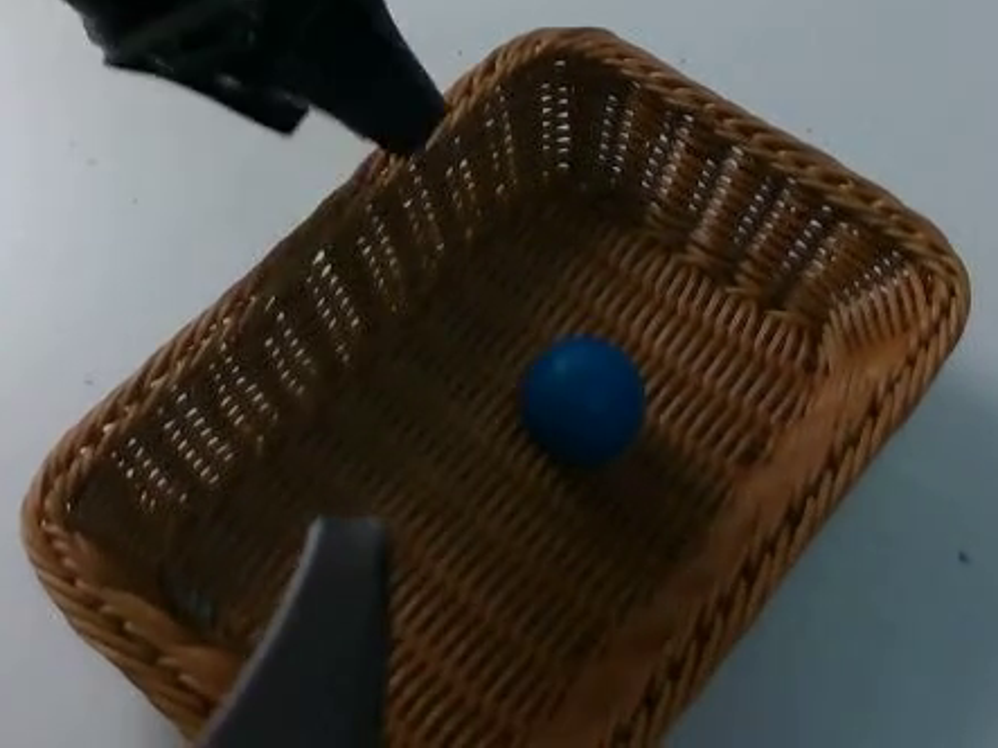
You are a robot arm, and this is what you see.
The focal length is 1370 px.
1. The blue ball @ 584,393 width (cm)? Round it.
~4 centimetres
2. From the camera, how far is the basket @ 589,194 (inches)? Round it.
~22 inches
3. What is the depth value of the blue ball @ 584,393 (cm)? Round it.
~47 centimetres
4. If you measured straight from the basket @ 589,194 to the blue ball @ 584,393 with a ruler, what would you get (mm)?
~122 millimetres
